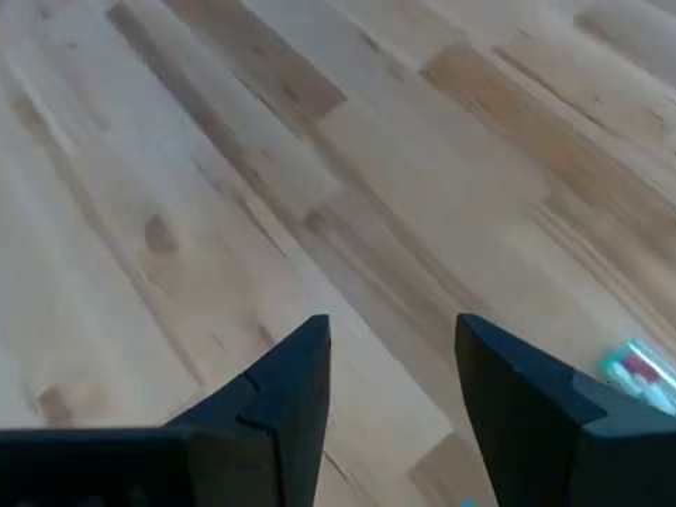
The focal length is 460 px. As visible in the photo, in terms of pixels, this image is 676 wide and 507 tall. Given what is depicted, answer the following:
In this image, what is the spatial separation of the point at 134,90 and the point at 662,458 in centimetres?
38.6

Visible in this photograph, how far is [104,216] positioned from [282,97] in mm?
144

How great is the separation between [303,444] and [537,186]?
22.5 centimetres

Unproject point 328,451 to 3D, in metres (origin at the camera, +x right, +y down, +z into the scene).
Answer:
(-0.004, 0.099, 0.228)

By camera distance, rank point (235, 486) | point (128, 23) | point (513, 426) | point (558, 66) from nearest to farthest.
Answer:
point (235, 486), point (513, 426), point (558, 66), point (128, 23)

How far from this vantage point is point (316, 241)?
27.1 centimetres

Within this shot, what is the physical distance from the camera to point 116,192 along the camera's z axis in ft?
1.04

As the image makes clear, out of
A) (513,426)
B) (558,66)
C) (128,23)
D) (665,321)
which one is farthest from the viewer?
(128,23)

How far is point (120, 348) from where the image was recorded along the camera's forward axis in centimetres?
27.5

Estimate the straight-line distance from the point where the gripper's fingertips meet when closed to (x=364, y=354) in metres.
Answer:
0.14

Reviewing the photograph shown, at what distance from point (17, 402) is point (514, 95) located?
0.35 metres

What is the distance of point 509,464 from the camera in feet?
0.25

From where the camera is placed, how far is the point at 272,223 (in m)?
0.28

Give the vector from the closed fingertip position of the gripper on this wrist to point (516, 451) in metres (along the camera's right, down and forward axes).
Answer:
(0.014, 0.014, -0.034)

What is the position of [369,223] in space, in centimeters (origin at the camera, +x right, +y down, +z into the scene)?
(1.9, -1.8, 26.8)

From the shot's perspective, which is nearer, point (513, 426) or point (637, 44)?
point (513, 426)

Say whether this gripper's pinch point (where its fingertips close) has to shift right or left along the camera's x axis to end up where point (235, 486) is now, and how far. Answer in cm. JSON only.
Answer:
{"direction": "left", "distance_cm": 2.6}

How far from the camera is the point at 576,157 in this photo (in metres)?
0.25

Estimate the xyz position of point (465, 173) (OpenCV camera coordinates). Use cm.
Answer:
(7.5, -4.7, 26.5)

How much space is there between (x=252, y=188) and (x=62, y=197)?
0.468 ft

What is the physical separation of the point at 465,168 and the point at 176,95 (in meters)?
0.22

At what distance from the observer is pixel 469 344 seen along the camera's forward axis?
0.09 metres

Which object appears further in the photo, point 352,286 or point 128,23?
point 128,23

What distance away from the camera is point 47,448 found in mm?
36

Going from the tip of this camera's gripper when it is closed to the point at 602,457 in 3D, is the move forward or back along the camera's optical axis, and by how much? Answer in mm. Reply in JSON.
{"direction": "back", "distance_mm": 56}

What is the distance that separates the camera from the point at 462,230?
0.832ft

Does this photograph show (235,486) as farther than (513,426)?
No
